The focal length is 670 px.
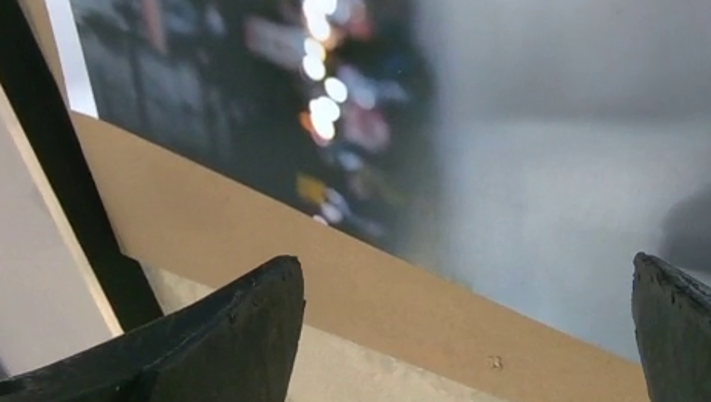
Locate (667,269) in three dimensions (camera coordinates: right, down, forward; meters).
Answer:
(0.060, 0.014, 0.122)

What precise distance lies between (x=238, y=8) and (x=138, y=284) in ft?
0.615

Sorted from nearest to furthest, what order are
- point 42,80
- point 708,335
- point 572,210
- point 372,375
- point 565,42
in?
1. point 708,335
2. point 565,42
3. point 572,210
4. point 372,375
5. point 42,80

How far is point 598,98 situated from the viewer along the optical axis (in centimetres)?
14.3

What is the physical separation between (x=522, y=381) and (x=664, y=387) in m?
0.092

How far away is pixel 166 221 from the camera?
306 millimetres

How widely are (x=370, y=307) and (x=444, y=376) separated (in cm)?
3.5

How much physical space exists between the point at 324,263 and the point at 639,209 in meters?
0.123

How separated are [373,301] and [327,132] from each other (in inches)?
2.55

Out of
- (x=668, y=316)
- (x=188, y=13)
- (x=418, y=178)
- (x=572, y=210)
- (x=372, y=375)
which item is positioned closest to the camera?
(x=668, y=316)

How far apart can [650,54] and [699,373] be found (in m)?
0.066

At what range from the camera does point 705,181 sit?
0.445ft

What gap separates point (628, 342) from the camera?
0.172 m

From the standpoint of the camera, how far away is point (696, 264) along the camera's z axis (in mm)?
147

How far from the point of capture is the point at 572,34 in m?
0.139

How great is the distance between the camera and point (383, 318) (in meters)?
0.238

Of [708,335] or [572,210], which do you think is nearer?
[708,335]

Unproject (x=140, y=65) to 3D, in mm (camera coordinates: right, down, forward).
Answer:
(-77, -50, 258)

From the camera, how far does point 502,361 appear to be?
20.8 centimetres

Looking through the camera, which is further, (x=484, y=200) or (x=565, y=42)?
(x=484, y=200)

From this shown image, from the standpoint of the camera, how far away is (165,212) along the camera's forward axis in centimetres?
30.4

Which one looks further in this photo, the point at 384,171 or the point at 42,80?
the point at 42,80

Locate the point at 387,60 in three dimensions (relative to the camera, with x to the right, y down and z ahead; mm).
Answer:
(9, -38, 178)
